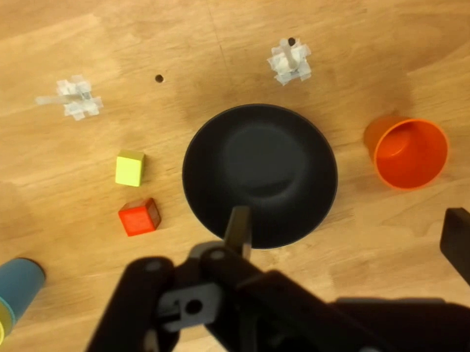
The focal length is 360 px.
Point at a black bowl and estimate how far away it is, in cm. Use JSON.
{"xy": [257, 161], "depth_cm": 45.2}
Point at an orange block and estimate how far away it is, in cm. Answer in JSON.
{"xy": [139, 219], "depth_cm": 44.6}
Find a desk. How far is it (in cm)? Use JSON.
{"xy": [374, 44], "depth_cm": 40.9}
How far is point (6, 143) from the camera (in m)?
0.44
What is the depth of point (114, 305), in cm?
9.1
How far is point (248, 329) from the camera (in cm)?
9.7
